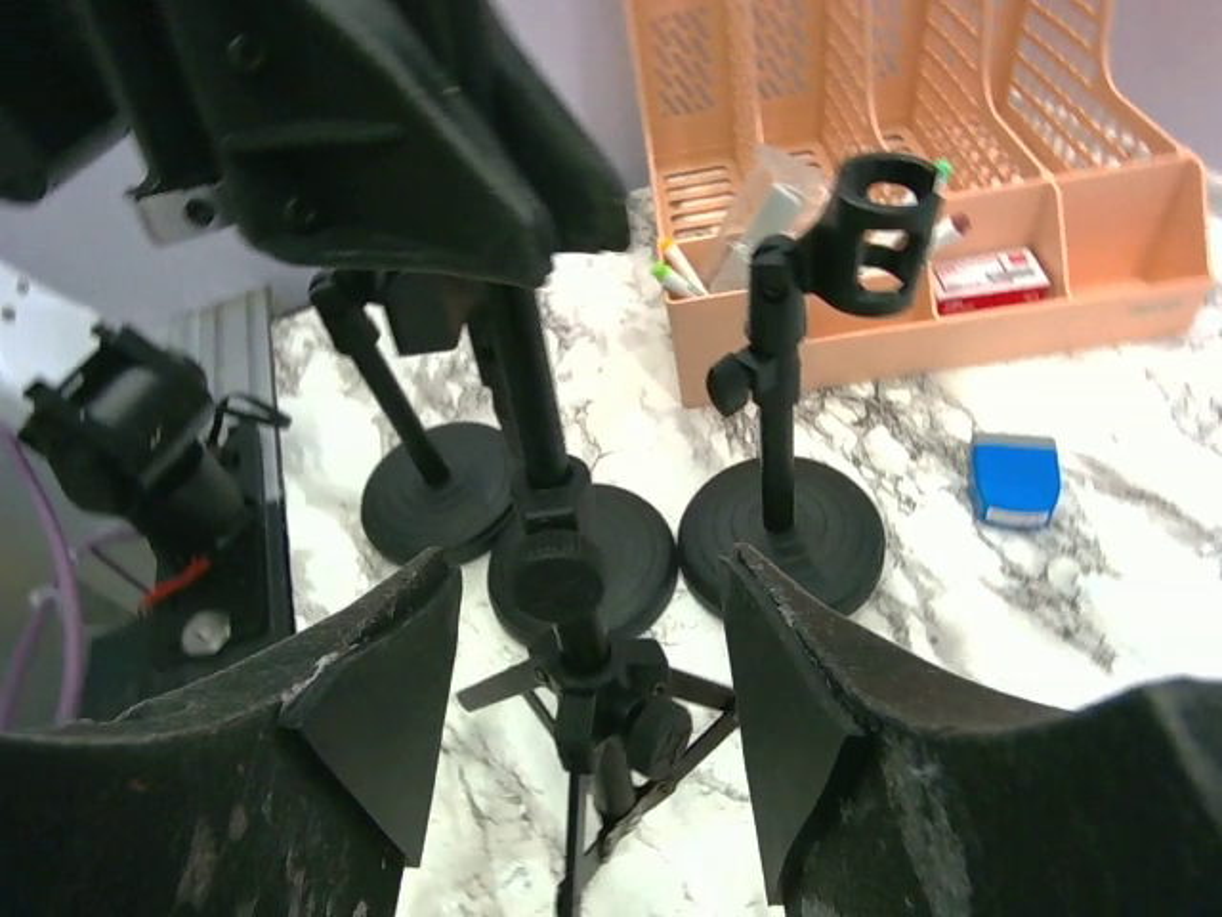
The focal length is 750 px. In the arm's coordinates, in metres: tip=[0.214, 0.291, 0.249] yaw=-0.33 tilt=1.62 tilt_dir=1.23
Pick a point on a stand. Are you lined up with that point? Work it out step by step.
Stand: at (617, 725)
Going straight down, the gripper lands at: (639, 736)
Gap right in the image ≈ -0.006 m
Gap up in the image ≈ 0.002 m
Image right, in the arm's axes = (cos(yaw), sin(yaw)) = (cos(-0.33), sin(-0.33)) = (0.946, -0.324)
Image up, in the arm's axes = (-sin(yaw), cos(yaw)) = (0.324, 0.946)
Move = gap right × image right + gap up × image up = -0.006 × (0.946, -0.324) + 0.002 × (0.324, 0.946) = (-0.005, 0.004) m
Goal = tip + move = (0.214, 0.291) + (-0.005, 0.004) = (0.209, 0.295) m
Length of the move = √((-0.005)² + 0.004²) = 0.006 m
Lined up (within 0.02 m)? 0.006 < 0.02, so yes
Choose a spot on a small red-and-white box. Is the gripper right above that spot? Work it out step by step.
Small red-and-white box: at (1003, 277)
Going straight down, the gripper lands at: (639, 736)
Gap right in the image ≈ 0.232 m
Gap up in the image ≈ 0.320 m
Image right, in the arm's axes = (cos(yaw), sin(yaw)) = (cos(-0.33), sin(-0.33)) = (0.946, -0.324)
Image up, in the arm's axes = (-sin(yaw), cos(yaw)) = (0.324, 0.946)
Move = gap right × image right + gap up × image up = 0.232 × (0.946, -0.324) + 0.320 × (0.324, 0.946) = (0.323, 0.228) m
Goal = tip + move = (0.214, 0.291) + (0.323, 0.228) = (0.537, 0.519) m
Length of the move = √(0.323² + 0.228²) = 0.395 m
Lined up (within 0.02 m)? 0.395 ≥ 0.02, so no
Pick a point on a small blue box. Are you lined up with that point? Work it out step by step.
Small blue box: at (1012, 469)
Going straight down, the gripper lands at: (639, 736)
Gap right in the image ≈ 0.195 m
Gap up in the image ≈ 0.185 m
Image right, in the arm's axes = (cos(yaw), sin(yaw)) = (cos(-0.33), sin(-0.33)) = (0.946, -0.324)
Image up, in the arm's axes = (-sin(yaw), cos(yaw)) = (0.324, 0.946)
Move = gap right × image right + gap up × image up = 0.195 × (0.946, -0.324) + 0.185 × (0.324, 0.946) = (0.244, 0.112) m
Goal = tip + move = (0.214, 0.291) + (0.244, 0.112) = (0.458, 0.403) m
Length of the move = √(0.244² + 0.112²) = 0.268 m
Lined up (within 0.02 m)? 0.268 ≥ 0.02, so no
